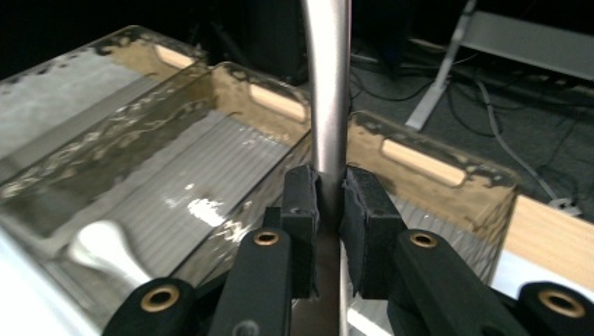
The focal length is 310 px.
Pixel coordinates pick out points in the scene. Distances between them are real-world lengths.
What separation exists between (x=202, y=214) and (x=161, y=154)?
10.6 centimetres

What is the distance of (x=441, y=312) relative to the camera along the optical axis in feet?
0.16

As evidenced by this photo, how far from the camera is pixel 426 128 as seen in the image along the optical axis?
133.5cm

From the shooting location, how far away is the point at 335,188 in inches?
3.72

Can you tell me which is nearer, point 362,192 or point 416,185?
point 362,192

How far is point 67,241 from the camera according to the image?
0.971 ft

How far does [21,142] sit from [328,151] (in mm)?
454

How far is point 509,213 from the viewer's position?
0.744 ft

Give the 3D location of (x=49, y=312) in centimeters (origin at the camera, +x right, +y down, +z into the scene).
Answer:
(-20.7, 12.2, 25.4)

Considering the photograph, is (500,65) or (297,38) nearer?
(297,38)

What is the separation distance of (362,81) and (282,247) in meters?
1.61

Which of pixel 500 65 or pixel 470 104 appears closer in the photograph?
pixel 470 104

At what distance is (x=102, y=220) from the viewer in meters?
0.31

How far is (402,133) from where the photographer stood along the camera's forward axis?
0.944 feet

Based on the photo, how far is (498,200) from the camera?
0.27m

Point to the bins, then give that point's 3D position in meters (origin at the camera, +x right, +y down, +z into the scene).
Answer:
(105, 161), at (-0.197, -0.006, 0.313)

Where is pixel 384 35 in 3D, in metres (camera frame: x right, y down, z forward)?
(0.418, -0.630, 1.444)

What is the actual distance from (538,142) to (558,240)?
1243 mm
